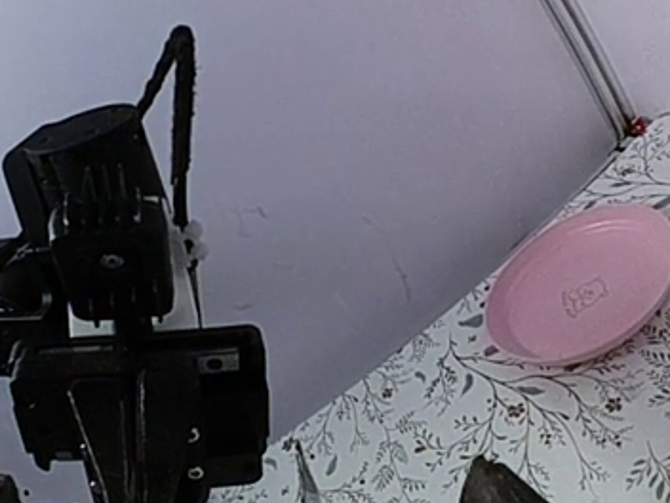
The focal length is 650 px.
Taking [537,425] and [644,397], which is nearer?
[644,397]

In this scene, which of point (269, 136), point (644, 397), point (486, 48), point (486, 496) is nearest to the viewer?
point (486, 496)

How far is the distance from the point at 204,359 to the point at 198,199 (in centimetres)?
44.5

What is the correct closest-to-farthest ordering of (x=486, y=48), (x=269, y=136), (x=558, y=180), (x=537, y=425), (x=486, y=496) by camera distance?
(x=486, y=496)
(x=537, y=425)
(x=269, y=136)
(x=486, y=48)
(x=558, y=180)

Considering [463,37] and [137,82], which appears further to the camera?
[463,37]

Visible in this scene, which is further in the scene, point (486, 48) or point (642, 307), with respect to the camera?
point (486, 48)

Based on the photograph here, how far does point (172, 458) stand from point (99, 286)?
6.2cm

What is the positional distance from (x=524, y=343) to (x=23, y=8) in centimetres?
58.7

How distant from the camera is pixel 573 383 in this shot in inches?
20.31

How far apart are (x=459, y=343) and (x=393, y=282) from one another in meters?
0.137

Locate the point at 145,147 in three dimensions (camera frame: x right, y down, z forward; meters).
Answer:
(-0.083, -0.045, 0.273)

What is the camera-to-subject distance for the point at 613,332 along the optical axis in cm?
52.0

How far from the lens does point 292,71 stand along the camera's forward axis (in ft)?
2.180

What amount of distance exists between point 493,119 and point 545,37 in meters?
0.126

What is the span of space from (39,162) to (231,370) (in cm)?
12.6

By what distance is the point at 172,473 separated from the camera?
0.202 metres

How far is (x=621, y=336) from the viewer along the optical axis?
19.47 inches

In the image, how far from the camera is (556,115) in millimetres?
776

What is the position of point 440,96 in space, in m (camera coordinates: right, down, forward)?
(0.123, -0.174, 0.722)

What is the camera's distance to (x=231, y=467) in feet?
0.846

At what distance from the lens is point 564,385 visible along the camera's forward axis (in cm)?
52.1

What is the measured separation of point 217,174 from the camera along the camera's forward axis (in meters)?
0.670

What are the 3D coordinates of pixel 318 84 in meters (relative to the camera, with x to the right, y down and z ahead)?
(-0.016, -0.177, 0.677)
